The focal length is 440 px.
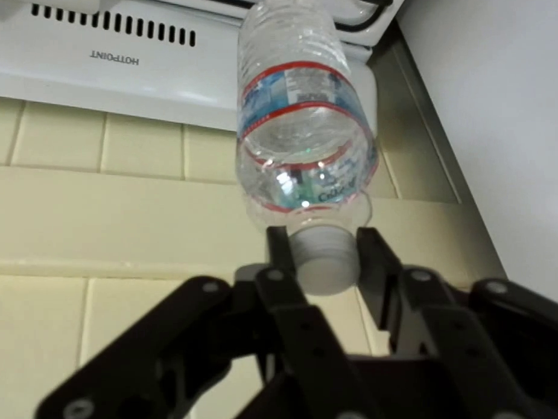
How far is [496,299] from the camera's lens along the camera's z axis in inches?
4.72

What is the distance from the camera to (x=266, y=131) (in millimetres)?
192

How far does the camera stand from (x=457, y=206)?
1.702 feet

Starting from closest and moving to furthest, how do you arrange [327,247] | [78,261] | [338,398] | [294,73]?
1. [338,398]
2. [327,247]
3. [294,73]
4. [78,261]

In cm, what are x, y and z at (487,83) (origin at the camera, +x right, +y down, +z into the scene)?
(20.7, -12.6, 46.3)

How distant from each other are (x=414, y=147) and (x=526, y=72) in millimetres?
167

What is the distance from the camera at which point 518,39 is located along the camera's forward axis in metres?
0.432

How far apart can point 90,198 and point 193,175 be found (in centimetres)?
11.0

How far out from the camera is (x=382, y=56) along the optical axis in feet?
2.098

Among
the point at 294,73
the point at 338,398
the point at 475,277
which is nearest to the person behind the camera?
the point at 338,398

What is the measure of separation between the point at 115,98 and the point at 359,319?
1.050 ft

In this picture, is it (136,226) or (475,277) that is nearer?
(136,226)

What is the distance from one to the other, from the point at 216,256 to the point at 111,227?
0.097m

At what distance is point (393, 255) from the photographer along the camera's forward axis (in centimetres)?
14.6

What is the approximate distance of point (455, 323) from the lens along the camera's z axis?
0.101 metres

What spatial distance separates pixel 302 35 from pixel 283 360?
187mm

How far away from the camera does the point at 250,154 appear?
0.194 metres

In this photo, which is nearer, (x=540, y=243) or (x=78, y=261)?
(x=78, y=261)

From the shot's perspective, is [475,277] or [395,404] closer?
[395,404]

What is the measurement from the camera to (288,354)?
0.088 m

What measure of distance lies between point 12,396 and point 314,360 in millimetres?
305

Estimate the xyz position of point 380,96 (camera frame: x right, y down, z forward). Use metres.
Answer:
(0.133, -0.150, 0.600)

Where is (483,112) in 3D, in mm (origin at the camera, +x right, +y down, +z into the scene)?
(204, -97, 464)
